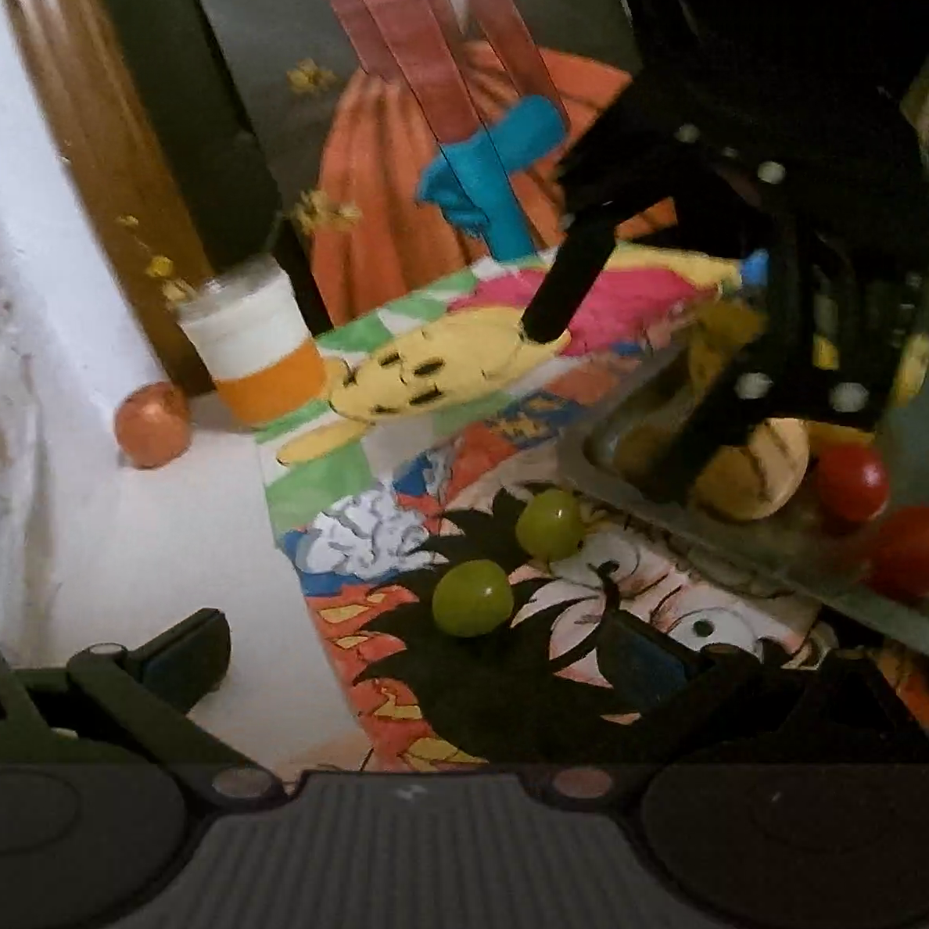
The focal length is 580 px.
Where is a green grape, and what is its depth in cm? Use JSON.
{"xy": [475, 600], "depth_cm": 18.5}
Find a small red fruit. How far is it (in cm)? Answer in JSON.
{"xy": [852, 480], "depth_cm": 15.7}
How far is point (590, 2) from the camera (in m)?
0.611
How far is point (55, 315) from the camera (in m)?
0.404
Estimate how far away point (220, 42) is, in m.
0.507
